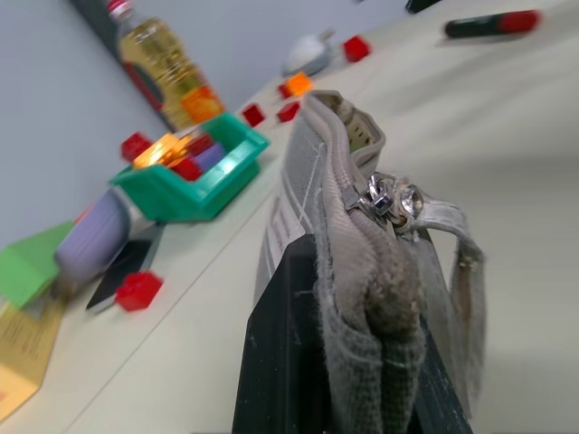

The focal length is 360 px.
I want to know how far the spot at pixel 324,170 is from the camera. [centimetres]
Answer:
Depth: 9.5 cm.
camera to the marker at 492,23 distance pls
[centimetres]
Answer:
I'd say 36.1 cm.
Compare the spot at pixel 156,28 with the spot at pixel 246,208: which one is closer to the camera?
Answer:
The spot at pixel 246,208, by the look of it.
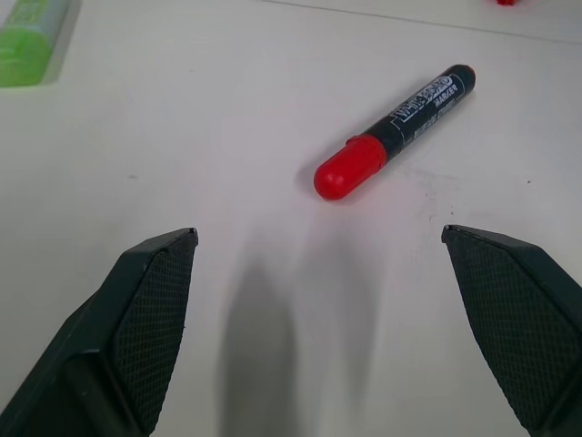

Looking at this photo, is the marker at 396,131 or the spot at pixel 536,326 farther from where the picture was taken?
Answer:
My answer is the marker at 396,131.
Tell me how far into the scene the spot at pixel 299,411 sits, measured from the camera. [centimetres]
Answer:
Roughly 11.2 cm.
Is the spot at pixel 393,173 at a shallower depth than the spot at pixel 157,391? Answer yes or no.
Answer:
No.
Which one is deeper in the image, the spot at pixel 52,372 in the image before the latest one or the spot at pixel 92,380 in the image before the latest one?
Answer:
The spot at pixel 52,372 in the image before the latest one is the more distant one.
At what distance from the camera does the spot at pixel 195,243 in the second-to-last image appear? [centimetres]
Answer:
37.0 cm or so.
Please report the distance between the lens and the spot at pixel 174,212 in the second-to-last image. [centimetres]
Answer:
It's roughly 40.3 cm from the lens.
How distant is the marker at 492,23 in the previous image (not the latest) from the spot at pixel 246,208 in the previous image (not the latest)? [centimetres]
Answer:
roughly 31.6 cm
